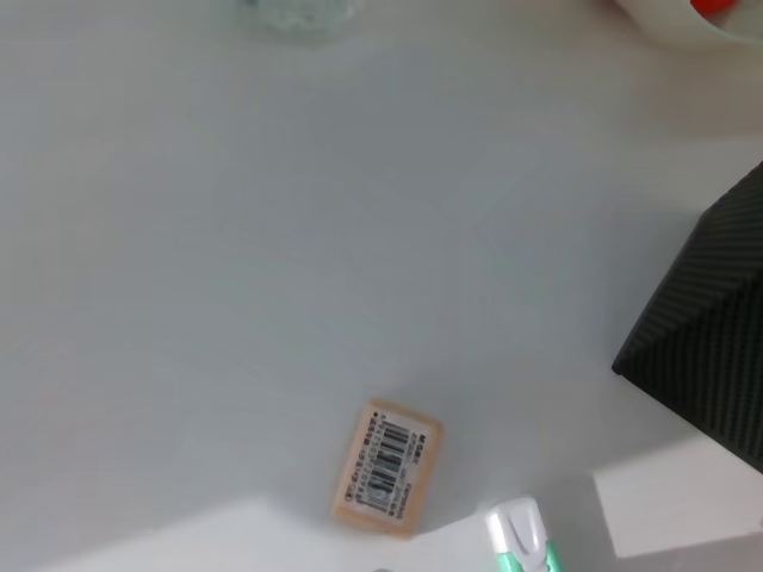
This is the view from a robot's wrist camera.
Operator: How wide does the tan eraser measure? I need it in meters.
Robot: 0.022
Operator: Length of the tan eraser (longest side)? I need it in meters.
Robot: 0.033
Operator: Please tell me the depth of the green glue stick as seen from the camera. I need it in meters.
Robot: 0.188
